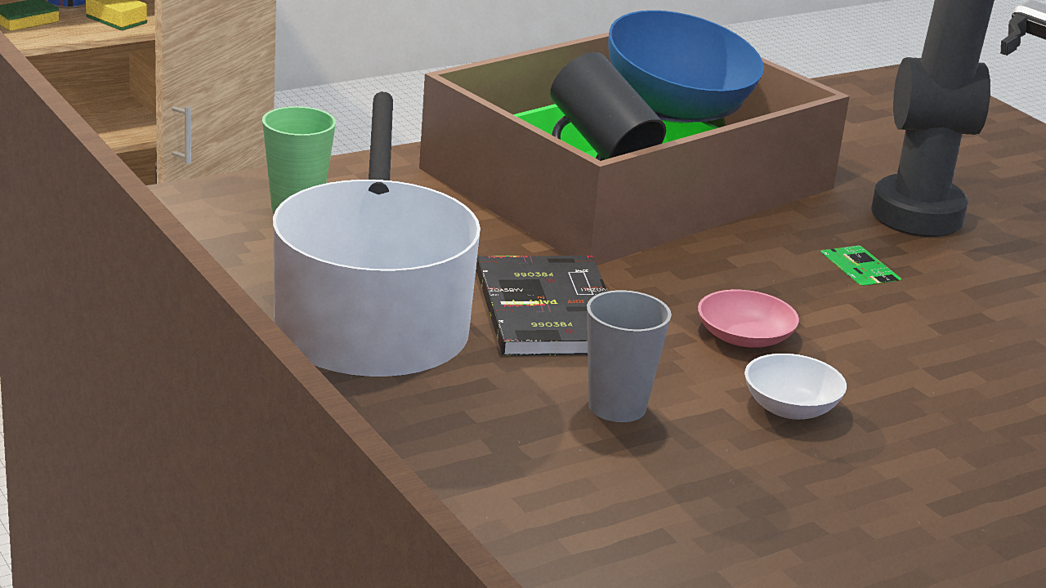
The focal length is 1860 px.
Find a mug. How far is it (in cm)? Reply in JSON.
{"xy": [604, 108], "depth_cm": 201.3}
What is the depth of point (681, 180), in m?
2.051
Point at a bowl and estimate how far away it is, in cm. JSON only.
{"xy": [794, 385], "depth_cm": 180.6}
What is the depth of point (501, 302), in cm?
188.8
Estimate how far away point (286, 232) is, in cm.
184.2
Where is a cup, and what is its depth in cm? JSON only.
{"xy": [297, 149], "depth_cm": 200.6}
